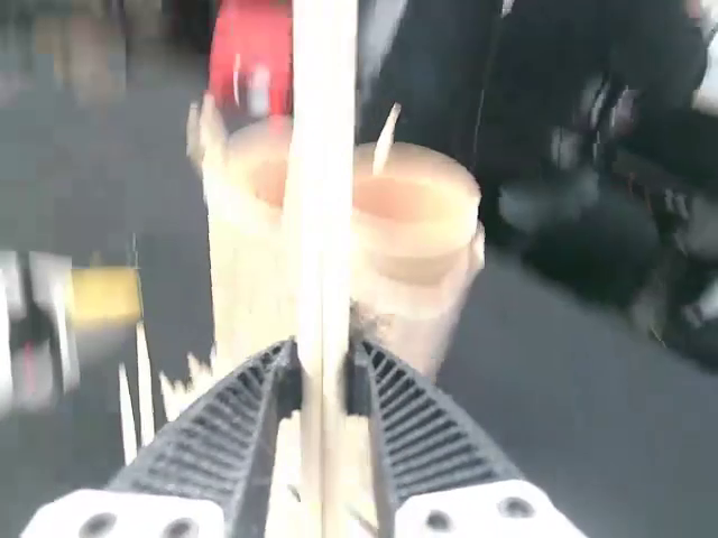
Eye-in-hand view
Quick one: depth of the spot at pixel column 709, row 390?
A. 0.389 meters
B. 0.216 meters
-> A
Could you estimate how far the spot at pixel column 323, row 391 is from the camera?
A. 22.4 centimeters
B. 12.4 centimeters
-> B
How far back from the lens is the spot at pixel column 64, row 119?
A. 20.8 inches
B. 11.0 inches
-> A
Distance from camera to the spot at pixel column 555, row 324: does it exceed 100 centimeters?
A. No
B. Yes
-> A
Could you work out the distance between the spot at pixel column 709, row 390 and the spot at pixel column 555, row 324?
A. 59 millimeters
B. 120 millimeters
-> B
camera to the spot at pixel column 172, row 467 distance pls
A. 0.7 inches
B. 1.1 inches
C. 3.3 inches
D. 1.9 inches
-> C
